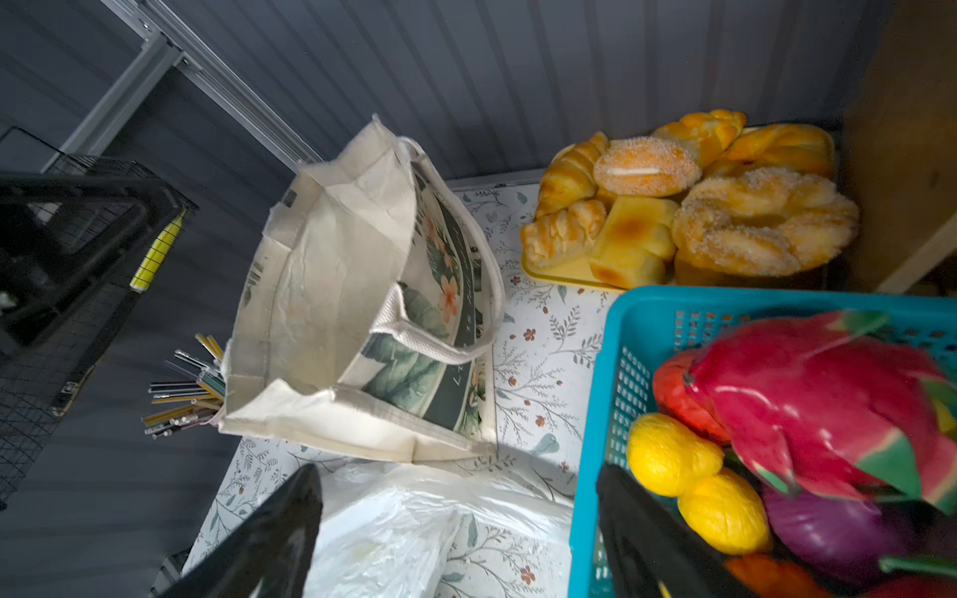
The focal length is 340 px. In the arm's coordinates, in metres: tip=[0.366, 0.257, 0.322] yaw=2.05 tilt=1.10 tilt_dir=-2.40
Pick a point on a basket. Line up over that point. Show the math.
Basket: pixel (663, 320)
Going straight down, the gripper lands at: (585, 503)
Offset right in the picture ≈ 0.091 m
Offset up in the picture ≈ 0.129 m
Picture right, in the arm's axes = (cos(yaw), sin(yaw)) = (cos(2.05), sin(2.05)) = (-0.461, 0.887)
Picture up, in the arm's axes = (-sin(yaw), cos(yaw)) = (-0.887, -0.461)
Move = offset right × picture right + offset up × picture up = 0.091 × (-0.461, 0.887) + 0.129 × (-0.887, -0.461) = (-0.156, 0.021) m
Goal = tip + move = (0.366, 0.257) + (-0.156, 0.021) = (0.210, 0.278) m
Distance to move = √((-0.156)² + 0.021²) = 0.157 m
Lined up before the move (within 0.02 m)? 0.157 ≥ 0.02, so no
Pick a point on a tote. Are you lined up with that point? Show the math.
Tote: pixel (357, 366)
Going straight down, the gripper lands at: (585, 503)
Offset right in the picture ≈ -0.111 m
Offset up in the picture ≈ 0.075 m
Picture right, in the arm's axes = (cos(yaw), sin(yaw)) = (cos(2.05), sin(2.05)) = (-0.461, 0.887)
Picture up, in the arm's axes = (-sin(yaw), cos(yaw)) = (-0.887, -0.461)
Move = offset right × picture right + offset up × picture up = -0.111 × (-0.461, 0.887) + 0.075 × (-0.887, -0.461) = (-0.015, -0.133) m
Goal = tip + move = (0.366, 0.257) + (-0.015, -0.133) = (0.351, 0.124) m
Distance to move = √((-0.015)² + (-0.133)²) = 0.134 m
Lined up (within 0.02 m)? 0.134 ≥ 0.02, so no
